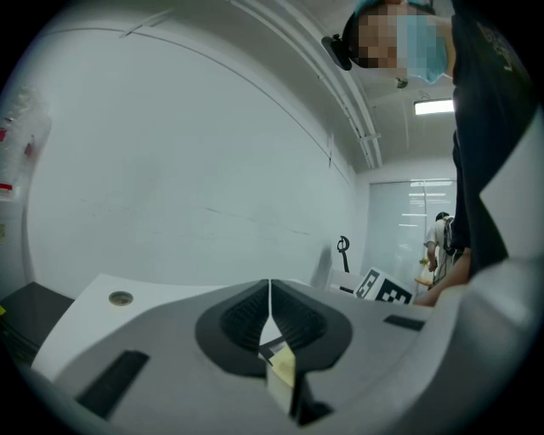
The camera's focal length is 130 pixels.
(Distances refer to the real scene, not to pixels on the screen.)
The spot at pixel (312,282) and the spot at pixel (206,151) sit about 1610 millimetres from each other.
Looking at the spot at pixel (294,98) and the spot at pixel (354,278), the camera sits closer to the spot at pixel (354,278).
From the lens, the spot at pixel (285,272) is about 1072 millimetres away.
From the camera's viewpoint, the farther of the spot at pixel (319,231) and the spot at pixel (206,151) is the spot at pixel (319,231).
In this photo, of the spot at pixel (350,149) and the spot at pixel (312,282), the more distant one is the spot at pixel (350,149).
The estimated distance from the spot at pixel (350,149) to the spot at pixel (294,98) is 1870 millimetres.
